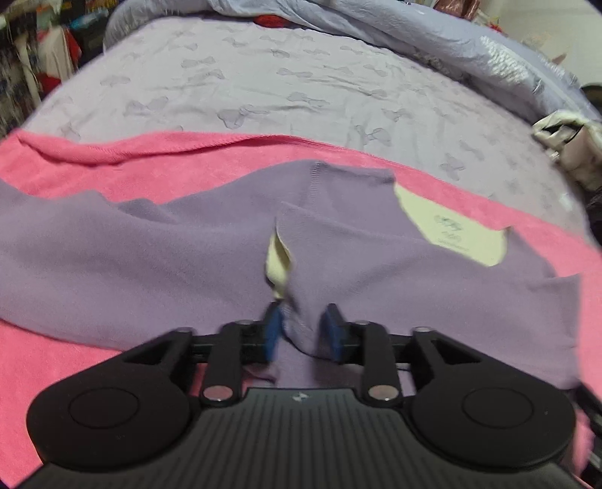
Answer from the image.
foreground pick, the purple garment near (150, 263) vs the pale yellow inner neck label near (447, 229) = purple garment
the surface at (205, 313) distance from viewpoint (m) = 0.139
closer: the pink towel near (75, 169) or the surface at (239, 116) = pink towel near (75, 169)
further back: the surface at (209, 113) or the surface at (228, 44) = surface at (228, 44)
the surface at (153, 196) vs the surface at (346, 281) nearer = surface at (346, 281)
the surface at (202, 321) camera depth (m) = 0.135
